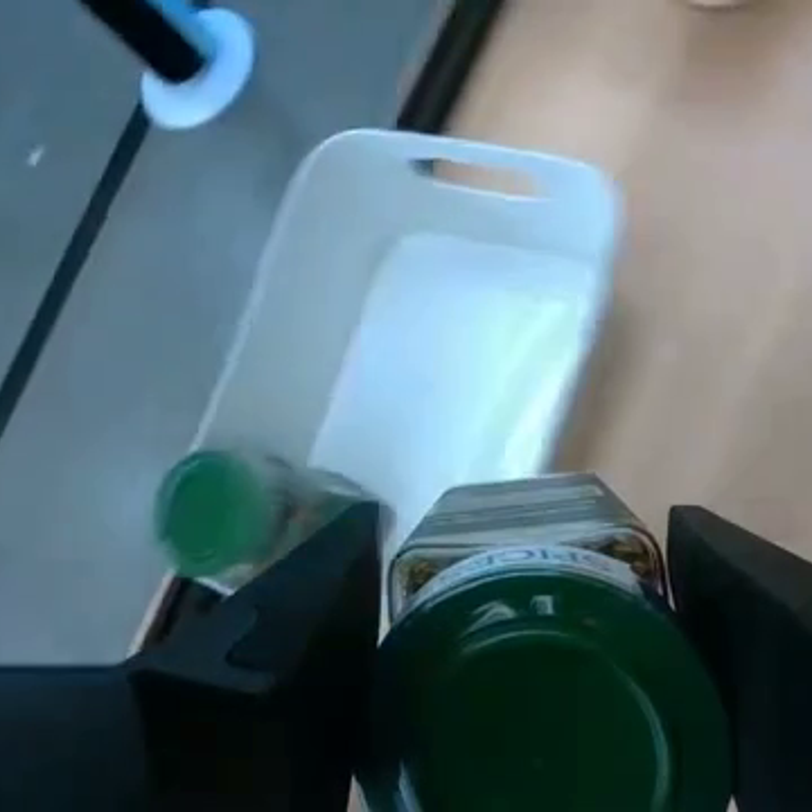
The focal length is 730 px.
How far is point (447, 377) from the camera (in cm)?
34.9
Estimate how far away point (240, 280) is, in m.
1.448
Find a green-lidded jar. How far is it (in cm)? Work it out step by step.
Position in the image: (551, 711)
Opposite edges: (380, 657), (698, 657)
Span in the image = 698 - 380 = 318 px
Actual span: about 3.5 cm
Distance from the camera = focal length * actual span / span in the image = 730 * 3.5 / 318 = 8.0 cm
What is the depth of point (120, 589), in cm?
140.4
